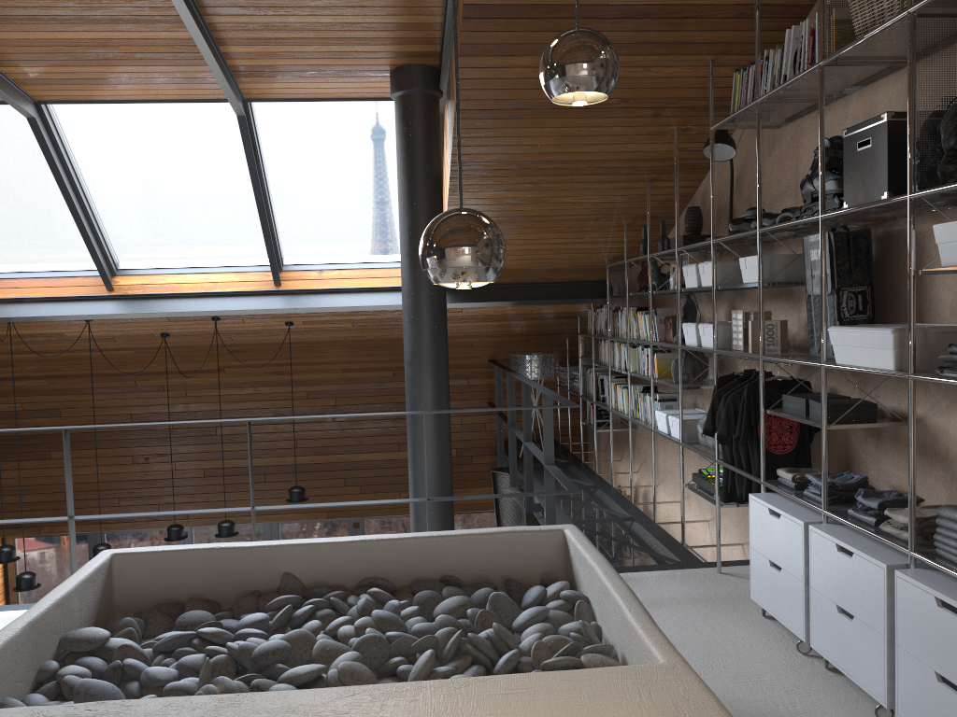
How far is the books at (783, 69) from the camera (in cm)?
368.6
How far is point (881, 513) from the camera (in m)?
3.066
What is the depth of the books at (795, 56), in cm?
363.0
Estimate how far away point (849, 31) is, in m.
3.187
